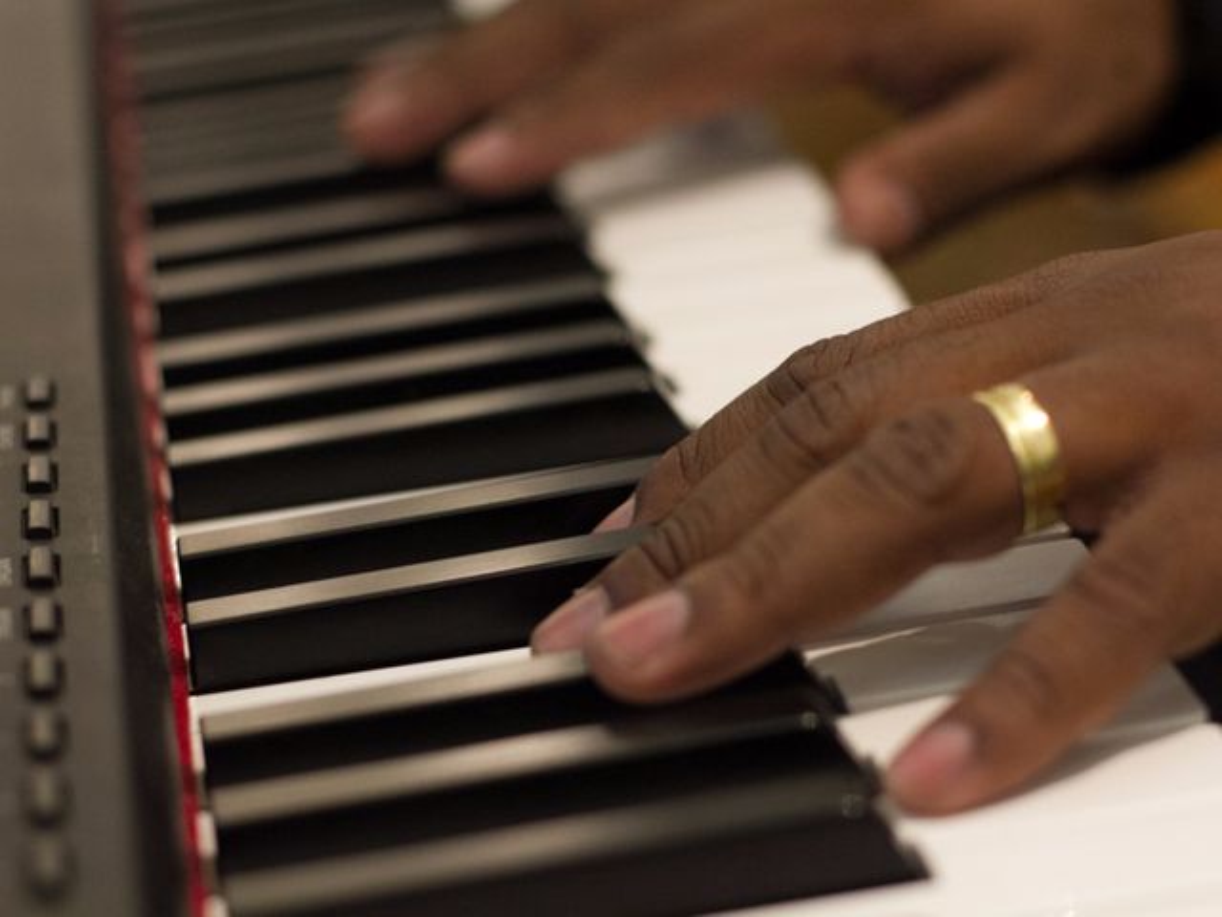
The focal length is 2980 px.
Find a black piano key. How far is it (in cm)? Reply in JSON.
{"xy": [510, 788], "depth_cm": 40.5}
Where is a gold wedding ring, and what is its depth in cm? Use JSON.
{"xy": [1030, 451], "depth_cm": 41.5}
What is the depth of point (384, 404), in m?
0.52
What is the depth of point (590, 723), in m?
0.41
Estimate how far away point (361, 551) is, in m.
0.47
